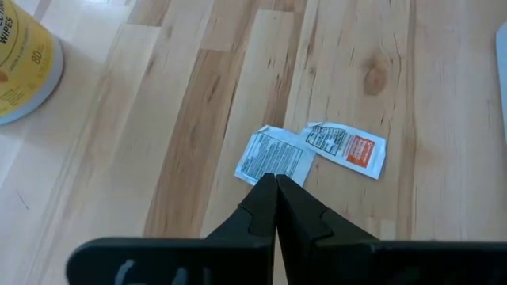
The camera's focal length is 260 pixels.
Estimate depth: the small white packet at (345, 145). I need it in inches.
Looks like 7.5 inches.
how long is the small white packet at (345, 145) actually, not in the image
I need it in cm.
Approximately 6.1 centimetres.
